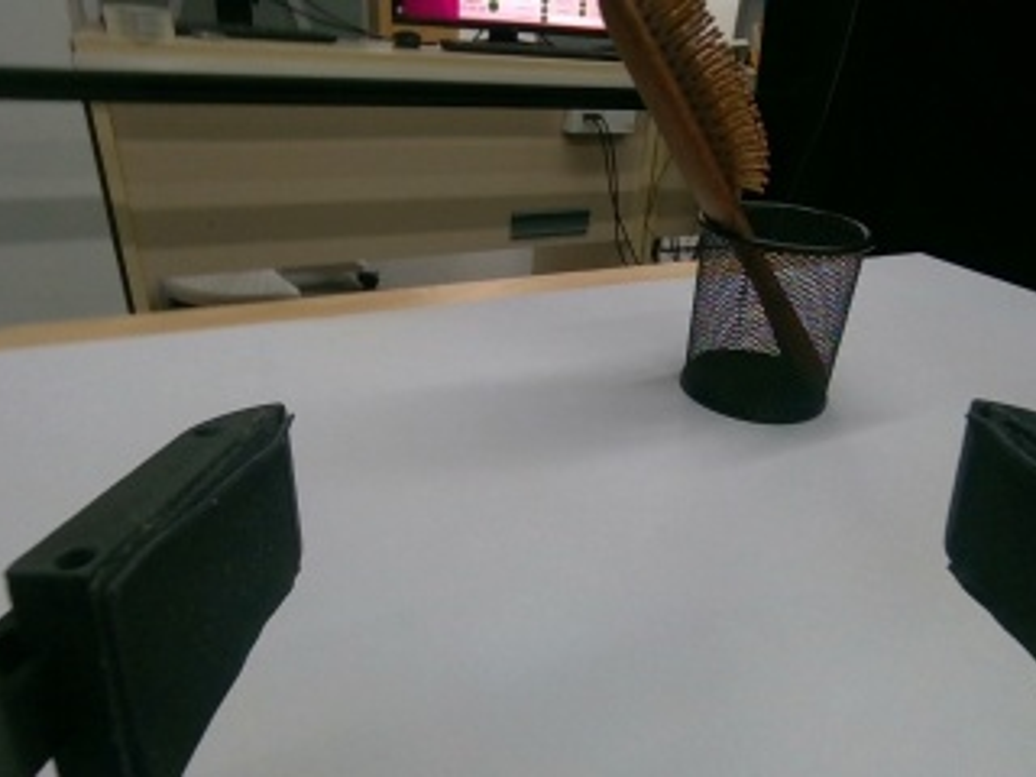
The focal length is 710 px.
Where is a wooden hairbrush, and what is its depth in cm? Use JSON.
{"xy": [665, 33], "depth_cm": 30.4}
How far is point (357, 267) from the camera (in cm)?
226.2
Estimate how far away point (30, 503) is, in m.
0.275
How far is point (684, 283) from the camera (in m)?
0.580
